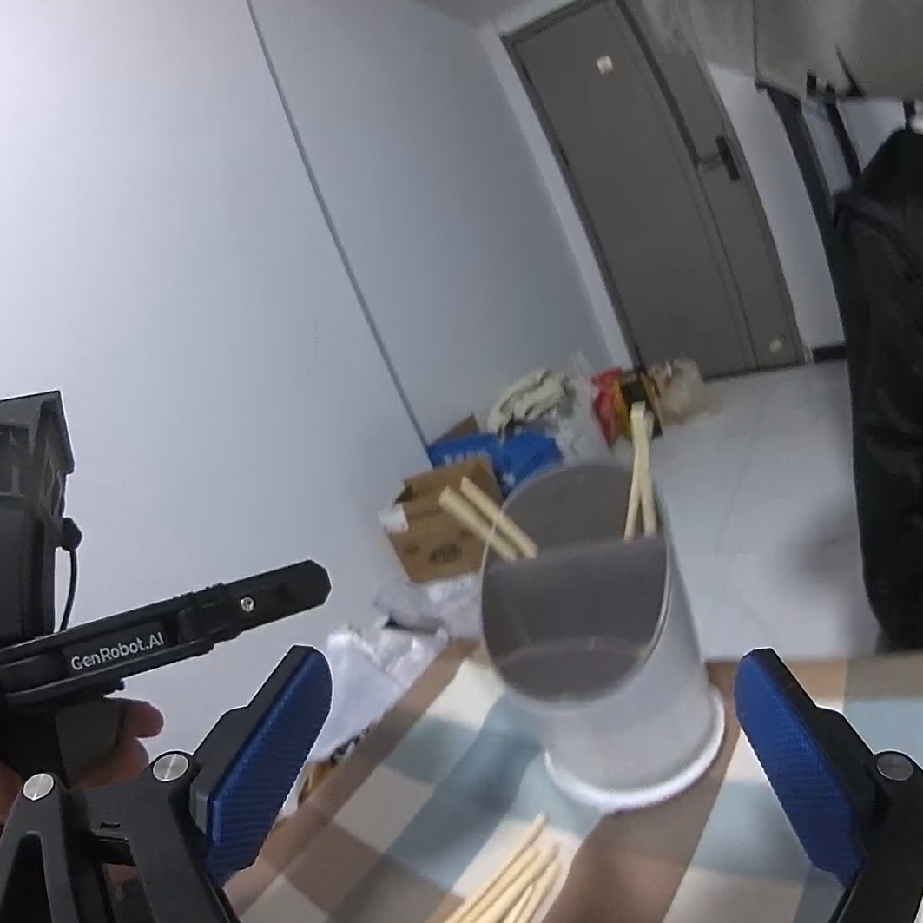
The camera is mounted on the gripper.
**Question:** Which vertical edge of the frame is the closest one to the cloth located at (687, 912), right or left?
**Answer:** right

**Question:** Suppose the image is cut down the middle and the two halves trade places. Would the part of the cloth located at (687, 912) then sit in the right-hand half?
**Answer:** no

